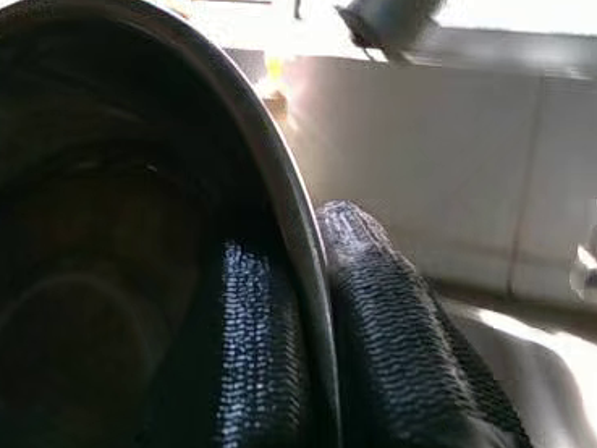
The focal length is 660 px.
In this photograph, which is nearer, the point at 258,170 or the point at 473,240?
the point at 258,170

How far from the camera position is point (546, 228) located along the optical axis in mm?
564

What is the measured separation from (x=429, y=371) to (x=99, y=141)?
11.0cm

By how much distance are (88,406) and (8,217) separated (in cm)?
5.3

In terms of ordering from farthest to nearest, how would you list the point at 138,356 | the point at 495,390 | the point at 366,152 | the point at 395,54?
the point at 366,152, the point at 395,54, the point at 138,356, the point at 495,390

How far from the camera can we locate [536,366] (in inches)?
19.86

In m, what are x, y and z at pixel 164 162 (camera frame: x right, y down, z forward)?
(-0.030, -0.014, 0.144)

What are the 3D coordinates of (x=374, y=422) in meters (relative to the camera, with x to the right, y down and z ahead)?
(0.007, 0.018, 0.063)

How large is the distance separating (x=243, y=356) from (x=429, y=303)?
0.85 inches

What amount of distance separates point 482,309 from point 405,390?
50.9 centimetres

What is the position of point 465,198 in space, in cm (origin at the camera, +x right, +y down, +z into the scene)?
(14.2, -2.4, 58.1)

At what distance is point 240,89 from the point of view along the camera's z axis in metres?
0.087

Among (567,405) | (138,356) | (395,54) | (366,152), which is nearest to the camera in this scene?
(138,356)

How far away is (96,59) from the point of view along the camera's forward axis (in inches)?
5.00

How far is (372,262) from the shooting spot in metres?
0.077

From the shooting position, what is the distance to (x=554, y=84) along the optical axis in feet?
1.769

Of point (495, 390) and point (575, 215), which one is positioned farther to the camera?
point (575, 215)

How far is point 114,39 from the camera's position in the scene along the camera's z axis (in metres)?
0.116

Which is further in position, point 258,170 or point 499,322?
point 499,322

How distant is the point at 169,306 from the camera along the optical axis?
0.140m

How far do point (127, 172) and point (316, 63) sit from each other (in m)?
0.477

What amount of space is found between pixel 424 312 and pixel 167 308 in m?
0.082

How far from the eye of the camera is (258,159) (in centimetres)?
7.9
